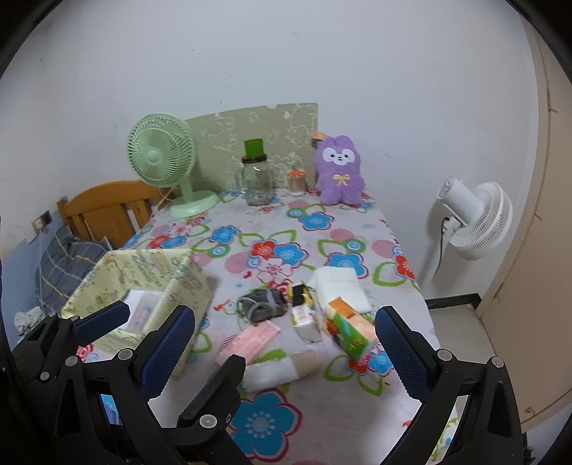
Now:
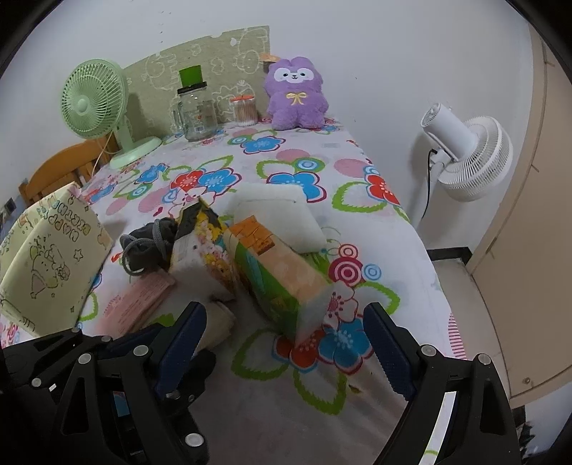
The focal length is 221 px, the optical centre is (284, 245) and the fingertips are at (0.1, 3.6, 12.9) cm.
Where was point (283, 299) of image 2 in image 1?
[360, 339]
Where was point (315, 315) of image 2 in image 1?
[369, 347]
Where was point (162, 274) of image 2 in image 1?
[270, 323]
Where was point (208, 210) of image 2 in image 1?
[306, 287]
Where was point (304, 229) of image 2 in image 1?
[360, 300]
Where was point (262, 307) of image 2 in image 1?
[341, 343]
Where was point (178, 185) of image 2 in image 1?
[257, 253]
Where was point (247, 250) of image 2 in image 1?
[341, 316]
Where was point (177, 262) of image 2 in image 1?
[300, 320]
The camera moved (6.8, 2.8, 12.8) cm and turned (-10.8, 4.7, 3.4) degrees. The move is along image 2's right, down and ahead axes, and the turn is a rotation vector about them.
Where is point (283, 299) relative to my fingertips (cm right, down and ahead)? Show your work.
Match in image 1: (360, 339)
Lens distortion: too large to triangulate
Depth by eye ≈ 10.3 cm
Right of the camera = (x - centre x) * depth / focal length = (283 - 284) * 10.3 / 221 = 0.0 cm
Down from the camera = (y - centre y) * depth / focal length = (299 - 245) * 10.3 / 221 = 2.5 cm
From the fingertips = (right, down, depth) - fingertips = (0.0, 2.5, 10.3) - (0.1, 3.6, 12.9) = (-0.1, -1.1, -2.6) cm
Is that point where the fingertips would close? maybe
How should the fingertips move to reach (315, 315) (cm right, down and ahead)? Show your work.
Match in image 1: (369, 347)
Lens distortion: too large to triangulate
Depth by eye ≈ 11.3 cm
Right of the camera ≈ 1.7 cm
Down from the camera ≈ 3.8 cm
From the fingertips = (right, down, depth) - fingertips = (1.7, 3.8, 11.3) - (0.1, 3.6, 12.9) = (1.6, 0.2, -1.6) cm
Is that point where the fingertips would close? yes
